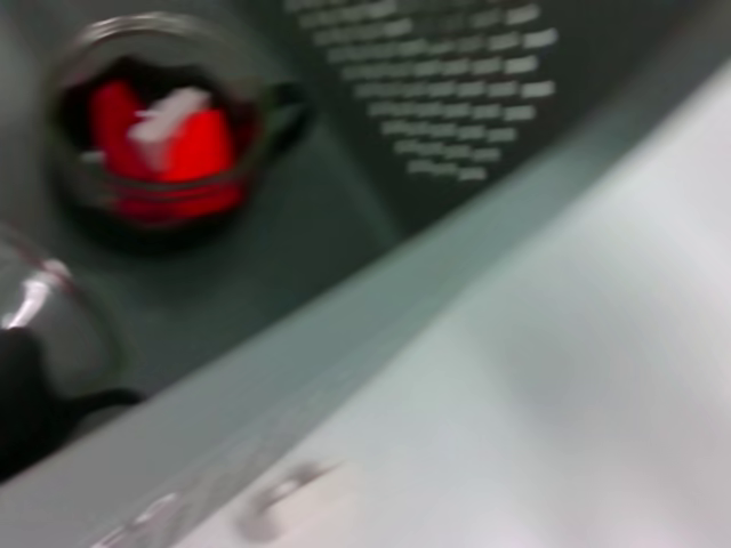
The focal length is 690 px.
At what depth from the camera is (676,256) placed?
1.230ft

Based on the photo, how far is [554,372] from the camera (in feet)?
1.029

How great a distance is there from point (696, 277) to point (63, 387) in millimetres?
312

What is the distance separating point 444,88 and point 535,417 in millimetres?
144

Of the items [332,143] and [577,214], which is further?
[577,214]

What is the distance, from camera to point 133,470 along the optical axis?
8.5cm

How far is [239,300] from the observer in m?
0.271

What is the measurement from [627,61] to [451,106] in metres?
0.069

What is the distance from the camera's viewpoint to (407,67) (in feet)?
0.841

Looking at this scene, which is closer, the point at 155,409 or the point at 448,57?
the point at 155,409

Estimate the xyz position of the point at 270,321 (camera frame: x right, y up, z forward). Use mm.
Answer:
(-34, -16, 272)

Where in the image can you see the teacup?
[161, 137]

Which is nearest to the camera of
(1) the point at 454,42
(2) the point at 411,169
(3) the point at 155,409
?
(3) the point at 155,409

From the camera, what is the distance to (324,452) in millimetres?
260

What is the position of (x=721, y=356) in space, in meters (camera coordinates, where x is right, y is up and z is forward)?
(0.182, -0.039, 0.351)

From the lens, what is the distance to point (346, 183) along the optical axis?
30.8 cm

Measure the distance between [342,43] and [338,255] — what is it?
8.5cm

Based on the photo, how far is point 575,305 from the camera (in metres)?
0.336
